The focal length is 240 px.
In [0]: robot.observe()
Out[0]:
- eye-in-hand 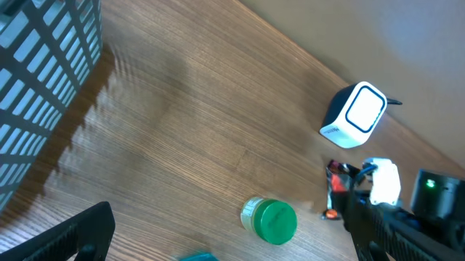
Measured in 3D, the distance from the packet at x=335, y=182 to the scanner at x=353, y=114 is fourteen centimetres.
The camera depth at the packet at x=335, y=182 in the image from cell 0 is forty-seven centimetres.
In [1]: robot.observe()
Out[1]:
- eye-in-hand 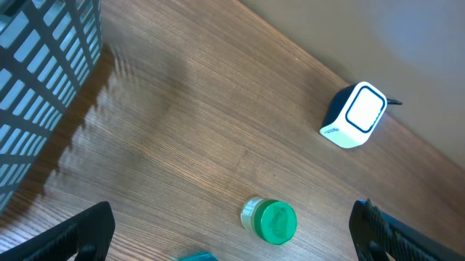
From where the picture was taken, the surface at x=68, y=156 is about thirty-six centimetres away.
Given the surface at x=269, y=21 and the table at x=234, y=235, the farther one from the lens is the surface at x=269, y=21.
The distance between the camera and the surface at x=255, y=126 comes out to forty-seven centimetres.
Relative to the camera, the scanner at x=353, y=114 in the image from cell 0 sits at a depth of forty-eight centimetres.
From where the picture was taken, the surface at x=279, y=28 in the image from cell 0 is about fifty-four centimetres away.
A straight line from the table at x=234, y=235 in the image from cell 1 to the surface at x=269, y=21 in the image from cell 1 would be forty-six centimetres long.
